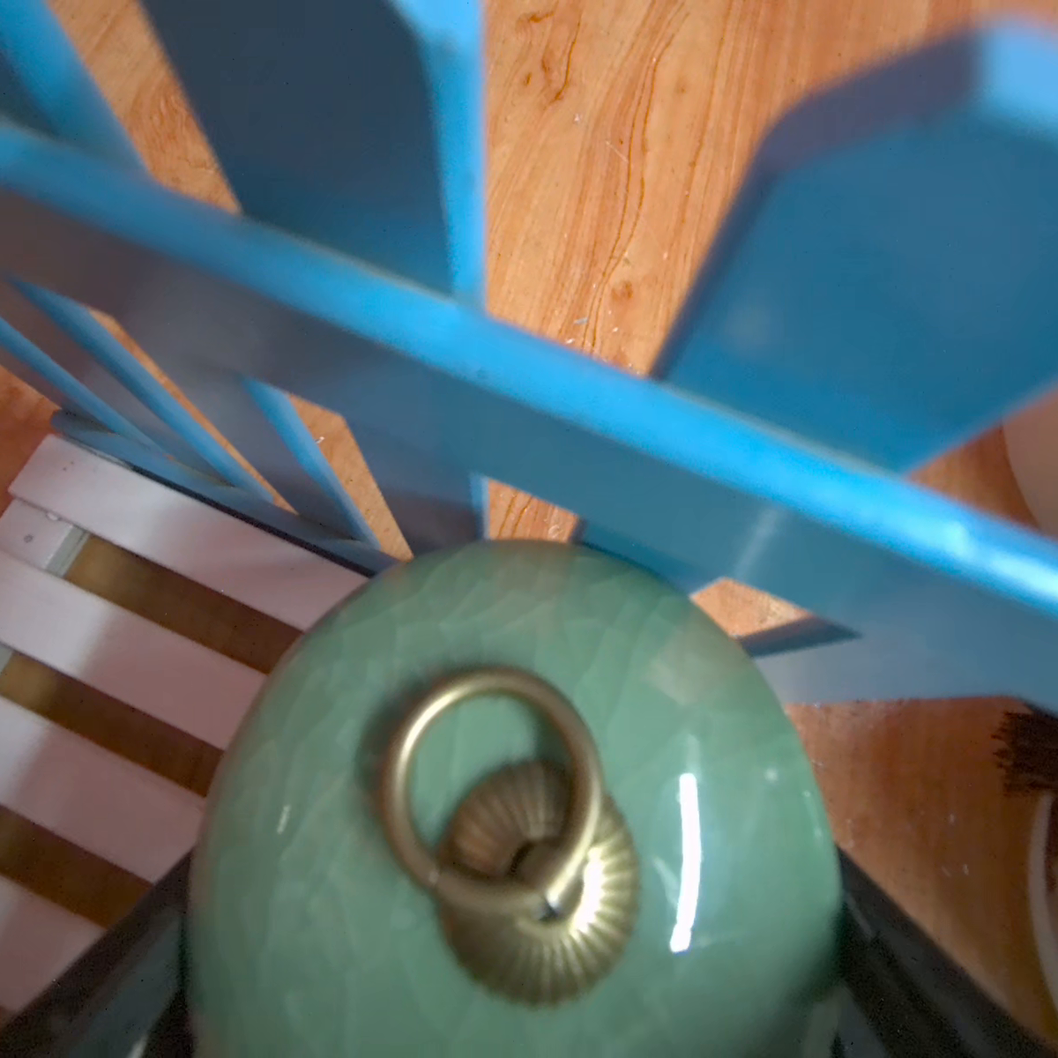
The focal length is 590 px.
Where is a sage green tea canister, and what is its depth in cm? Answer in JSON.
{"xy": [517, 853], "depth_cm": 5.9}
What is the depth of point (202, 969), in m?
0.06
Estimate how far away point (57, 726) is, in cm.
15.2
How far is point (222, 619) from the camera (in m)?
0.17
